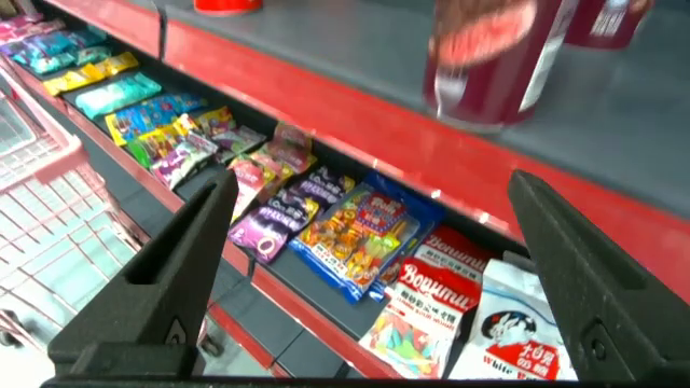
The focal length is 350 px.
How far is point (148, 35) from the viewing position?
352mm

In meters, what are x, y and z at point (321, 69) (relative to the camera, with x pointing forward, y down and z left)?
(0.248, -0.088, 0.017)

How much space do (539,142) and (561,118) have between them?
1.35 inches

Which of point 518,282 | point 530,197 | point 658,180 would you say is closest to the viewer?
point 530,197

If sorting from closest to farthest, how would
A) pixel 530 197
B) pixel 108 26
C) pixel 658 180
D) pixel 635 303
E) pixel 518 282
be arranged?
pixel 635 303 < pixel 530 197 < pixel 658 180 < pixel 108 26 < pixel 518 282

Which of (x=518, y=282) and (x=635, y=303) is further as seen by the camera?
(x=518, y=282)

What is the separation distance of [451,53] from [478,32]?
21 mm

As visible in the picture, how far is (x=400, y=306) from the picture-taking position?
0.54m

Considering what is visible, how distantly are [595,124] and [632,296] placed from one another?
16.6cm

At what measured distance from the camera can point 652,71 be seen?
0.818ft

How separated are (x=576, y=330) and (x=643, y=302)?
19 millimetres

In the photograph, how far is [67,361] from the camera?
6.2 cm

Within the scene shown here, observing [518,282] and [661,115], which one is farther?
[518,282]

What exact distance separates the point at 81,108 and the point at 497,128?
1.17m

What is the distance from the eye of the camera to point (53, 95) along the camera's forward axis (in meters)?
1.07

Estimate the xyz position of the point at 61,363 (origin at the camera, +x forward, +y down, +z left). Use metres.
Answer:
(0.062, 0.030, 0.050)

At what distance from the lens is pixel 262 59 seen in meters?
0.27

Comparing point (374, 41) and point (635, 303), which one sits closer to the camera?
point (635, 303)

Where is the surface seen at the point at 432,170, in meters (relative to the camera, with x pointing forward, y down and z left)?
(0.209, -0.015, -0.051)

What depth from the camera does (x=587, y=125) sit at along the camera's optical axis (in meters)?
0.20

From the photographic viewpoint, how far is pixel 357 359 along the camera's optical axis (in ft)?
1.77

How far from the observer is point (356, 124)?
234mm

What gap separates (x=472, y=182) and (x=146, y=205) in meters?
1.37
